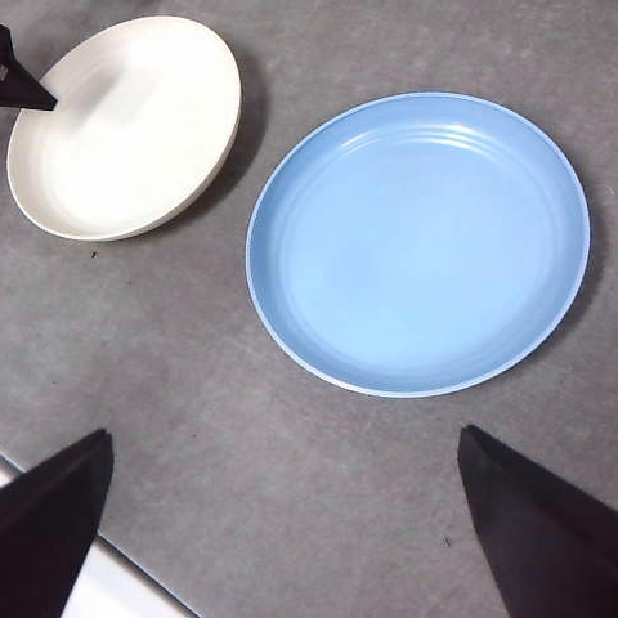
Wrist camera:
Operator: Does the blue plate at x=420, y=234 appear somewhere other than right of the photo's centre?
A. yes B. no
Robot: B
Operator: Would the horizontal pixel coordinate of the centre be smaller than that of the white plate at x=137, y=138?
A. yes B. no
Robot: B
